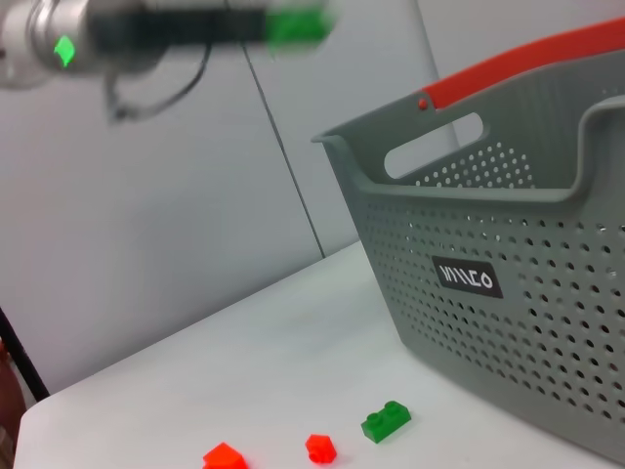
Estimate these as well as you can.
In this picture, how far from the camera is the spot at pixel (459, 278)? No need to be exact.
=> Roughly 14 inches from the viewpoint.
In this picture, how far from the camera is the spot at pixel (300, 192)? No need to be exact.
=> Roughly 32 inches from the viewpoint.
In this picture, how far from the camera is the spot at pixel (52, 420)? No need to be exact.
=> Roughly 25 inches from the viewpoint.
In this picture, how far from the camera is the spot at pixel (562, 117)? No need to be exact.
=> Roughly 21 inches from the viewpoint.
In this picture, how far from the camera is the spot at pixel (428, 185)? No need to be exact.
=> Roughly 21 inches from the viewpoint.
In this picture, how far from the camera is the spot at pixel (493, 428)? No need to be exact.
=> Roughly 15 inches from the viewpoint.
